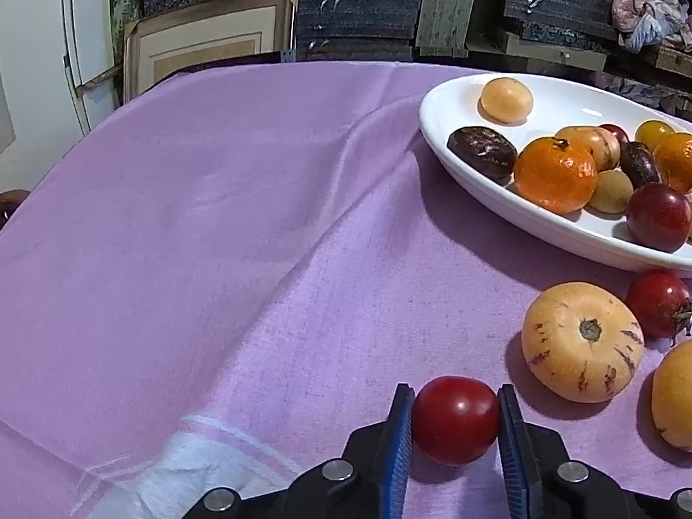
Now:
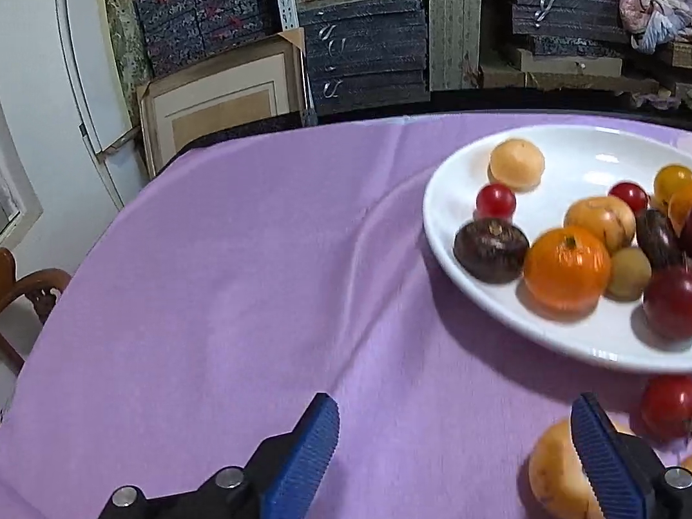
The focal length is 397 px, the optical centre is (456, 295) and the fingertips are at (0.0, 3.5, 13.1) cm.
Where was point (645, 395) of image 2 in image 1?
[631, 290]
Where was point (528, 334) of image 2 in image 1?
[518, 219]
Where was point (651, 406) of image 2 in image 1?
[638, 300]
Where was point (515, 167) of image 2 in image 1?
[505, 100]
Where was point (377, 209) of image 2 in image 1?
[370, 117]
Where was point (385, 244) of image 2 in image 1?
[375, 145]
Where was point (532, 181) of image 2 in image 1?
[520, 117]
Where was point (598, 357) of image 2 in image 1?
[589, 242]
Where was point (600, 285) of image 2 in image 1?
[586, 192]
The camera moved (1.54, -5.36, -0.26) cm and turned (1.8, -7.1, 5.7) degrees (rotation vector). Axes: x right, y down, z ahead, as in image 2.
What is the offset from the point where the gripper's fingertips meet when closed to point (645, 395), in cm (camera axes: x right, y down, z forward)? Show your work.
Same point in image 1: (631, 290)
Lens distortion: too large to triangulate
Estimated depth ≈ 16.4 cm
Right of the camera ≈ 8.7 cm
Down from the camera ≈ 4.6 cm
From the fingertips = (right, down, depth) - fingertips = (8.7, 4.6, 16.4) - (0.0, 3.5, 13.1) = (8.7, 1.1, 3.3) cm
Between the fingers? no
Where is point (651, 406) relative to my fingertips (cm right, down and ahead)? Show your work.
Same point in image 1: (638, 300)
Lens distortion: too large to triangulate
Estimated depth ≈ 15.7 cm
Right of the camera ≈ 8.7 cm
Down from the camera ≈ 5.0 cm
From the fingertips = (right, down, depth) - fingertips = (8.7, 5.0, 15.7) - (0.0, 3.5, 13.1) = (8.7, 1.5, 2.6) cm
Between the fingers? no
